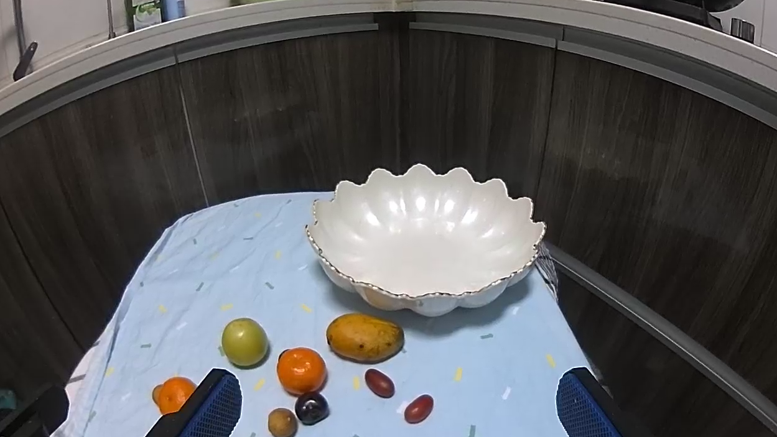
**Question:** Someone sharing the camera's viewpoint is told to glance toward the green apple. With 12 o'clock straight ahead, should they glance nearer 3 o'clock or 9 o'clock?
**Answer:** 9 o'clock

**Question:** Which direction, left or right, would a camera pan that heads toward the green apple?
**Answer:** left

